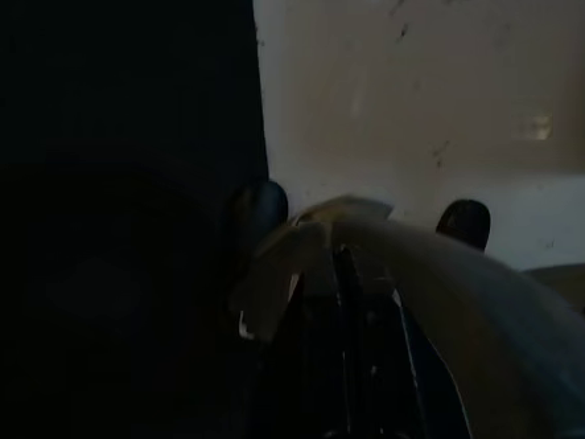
Say how far the point at (258, 176) is from the point at (332, 49).
A. 60 mm
B. 277 mm
C. 100 mm
D. 166 mm
D
Quick sanity check: the point at (293, 184) more than 440 mm out from the camera?
A. No
B. Yes
B
Distance of the point at (246, 90) from the lens?
A. 348 mm
B. 582 mm
B
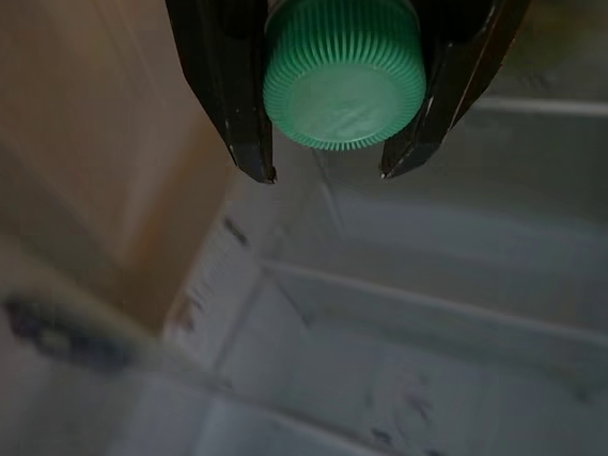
Say how far the point at (162, 178) is from the point at (468, 84).
A. 551 mm
B. 323 mm
B
Quick sanity check: the point at (450, 101) more than 100 mm out from the camera?
A. Yes
B. No
B
Distance of the point at (354, 4) from the lens?
A. 67 mm
B. 37 mm
C. 21 mm
A
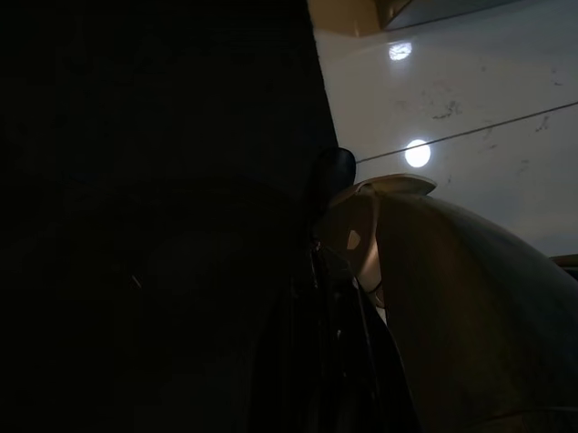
Say how far the point at (401, 112) is from the point at (220, 157).
A. 317 mm
B. 158 mm
A
Quick sanity check: the point at (220, 157) more than 300 mm out from the camera?
A. No
B. Yes
B
Distance of the point at (308, 119) from the lens?
A. 606 mm
B. 1054 mm
A
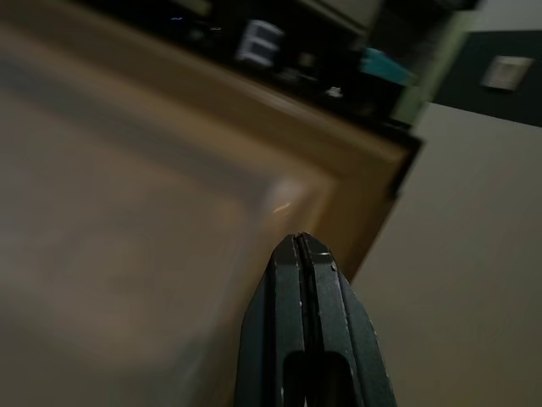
Say how far the point at (246, 377) is from the point at (315, 289).
A. 45 mm
B. 24 mm
C. 7 mm
D. 13 mm
B
Quick sanity check: the point at (246, 377) more than 30 mm out from the camera?
A. No
B. Yes
B
Distance of the point at (326, 303) from the lens?
A. 77 mm
B. 40 mm
C. 147 mm
A
